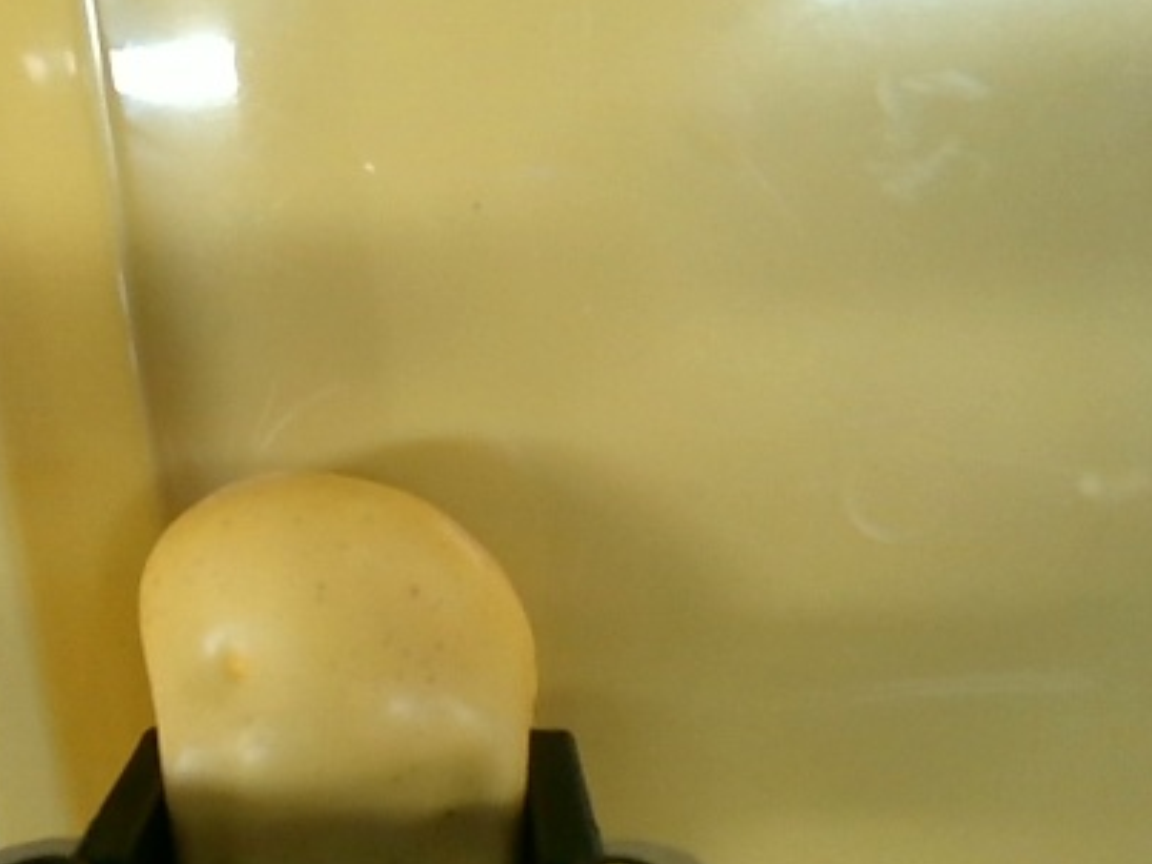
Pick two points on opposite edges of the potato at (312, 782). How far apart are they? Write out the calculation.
Actual span ≈ 4.6 cm
Edge pixels: (164, 782), (527, 782)
Apparent span = 527 - 164 = 363 px
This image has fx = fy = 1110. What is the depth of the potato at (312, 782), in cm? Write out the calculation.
Distance = focal length × actual span / apparent span = 1110 × 4.6 / 363 = 14.1 cm
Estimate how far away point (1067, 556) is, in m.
0.17
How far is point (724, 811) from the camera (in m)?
0.19
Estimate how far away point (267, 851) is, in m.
0.13
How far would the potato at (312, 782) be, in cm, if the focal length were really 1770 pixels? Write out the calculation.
Distance = focal length × actual span / apparent span = 1770 × 4.6 / 363 = 22.4 cm
